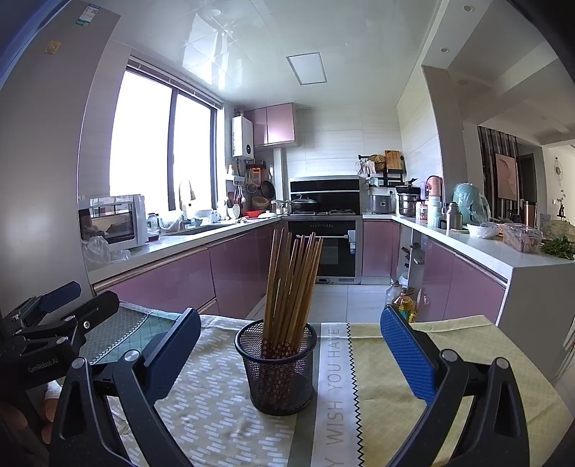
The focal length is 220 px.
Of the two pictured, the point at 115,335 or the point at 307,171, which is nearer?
the point at 115,335

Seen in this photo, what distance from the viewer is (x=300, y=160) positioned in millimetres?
2800

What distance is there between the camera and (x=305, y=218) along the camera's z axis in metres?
2.389

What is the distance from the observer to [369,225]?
2.225 meters

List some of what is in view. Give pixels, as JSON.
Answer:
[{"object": "black mesh cup", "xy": [277, 366]}]

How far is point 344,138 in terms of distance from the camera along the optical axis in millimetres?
2588

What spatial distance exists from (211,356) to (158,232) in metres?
1.114

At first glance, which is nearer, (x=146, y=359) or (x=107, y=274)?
(x=146, y=359)

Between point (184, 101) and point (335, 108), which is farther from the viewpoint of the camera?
point (335, 108)

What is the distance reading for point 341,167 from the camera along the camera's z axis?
105.70 inches

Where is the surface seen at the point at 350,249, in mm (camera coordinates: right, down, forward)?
(671, 7, 2342)

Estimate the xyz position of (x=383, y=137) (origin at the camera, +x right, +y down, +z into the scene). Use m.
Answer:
(1.251, -1.461, 2.448)

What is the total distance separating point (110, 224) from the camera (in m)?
0.706

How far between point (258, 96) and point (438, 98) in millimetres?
1961

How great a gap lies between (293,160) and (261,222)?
1368 millimetres

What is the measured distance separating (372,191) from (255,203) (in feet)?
4.975

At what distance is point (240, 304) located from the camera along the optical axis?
157.5cm

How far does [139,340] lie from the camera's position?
33.5 centimetres
